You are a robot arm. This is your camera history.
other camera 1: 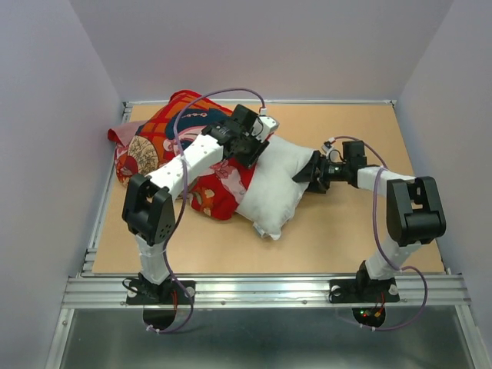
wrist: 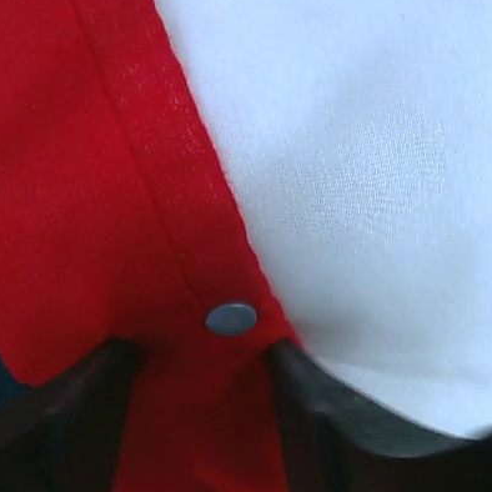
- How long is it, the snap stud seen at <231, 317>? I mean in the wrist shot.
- 0.015 meters
